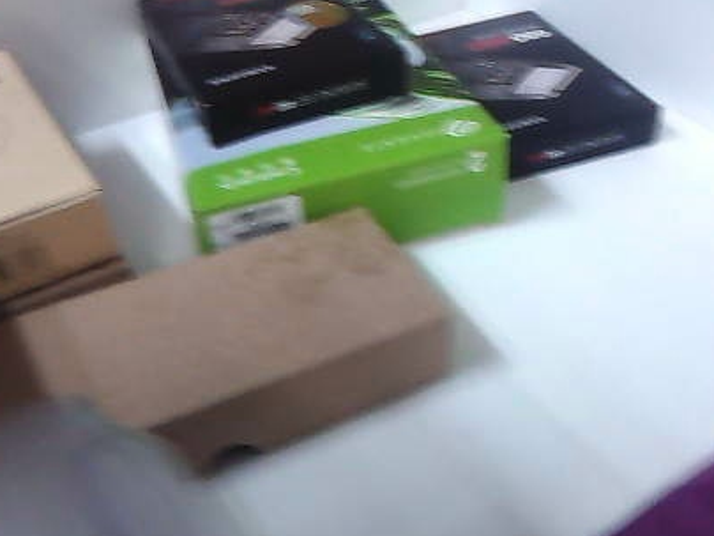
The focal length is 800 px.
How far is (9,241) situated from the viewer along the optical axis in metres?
0.306

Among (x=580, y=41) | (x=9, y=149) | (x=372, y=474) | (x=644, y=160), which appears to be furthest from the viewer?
(x=580, y=41)

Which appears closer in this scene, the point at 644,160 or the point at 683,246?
the point at 683,246

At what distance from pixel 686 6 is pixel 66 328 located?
340 millimetres

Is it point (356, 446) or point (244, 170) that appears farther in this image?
point (244, 170)

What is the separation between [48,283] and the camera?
0.323 m

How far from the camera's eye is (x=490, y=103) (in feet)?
1.434

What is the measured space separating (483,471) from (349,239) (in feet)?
0.367

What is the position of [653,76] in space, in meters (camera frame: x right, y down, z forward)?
(0.166, -0.106, 0.461)

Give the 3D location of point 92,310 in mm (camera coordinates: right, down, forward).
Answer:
(-102, 17, 311)

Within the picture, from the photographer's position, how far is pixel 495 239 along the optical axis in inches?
15.12

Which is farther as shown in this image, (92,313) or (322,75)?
(322,75)

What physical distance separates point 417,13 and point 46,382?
1.262 feet

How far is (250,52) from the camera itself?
398 millimetres

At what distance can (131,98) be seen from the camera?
49.2cm

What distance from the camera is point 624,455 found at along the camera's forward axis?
28.3 cm

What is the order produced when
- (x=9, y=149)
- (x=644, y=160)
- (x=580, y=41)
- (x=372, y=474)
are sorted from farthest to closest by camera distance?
(x=580, y=41) > (x=644, y=160) > (x=9, y=149) > (x=372, y=474)

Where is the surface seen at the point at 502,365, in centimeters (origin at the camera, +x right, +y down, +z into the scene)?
(5.9, 3.9, 32.1)

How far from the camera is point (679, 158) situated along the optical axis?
1.398ft

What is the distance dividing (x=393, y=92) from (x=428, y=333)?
147 mm

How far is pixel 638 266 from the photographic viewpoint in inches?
14.26

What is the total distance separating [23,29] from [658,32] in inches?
13.47

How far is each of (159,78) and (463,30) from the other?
193 mm
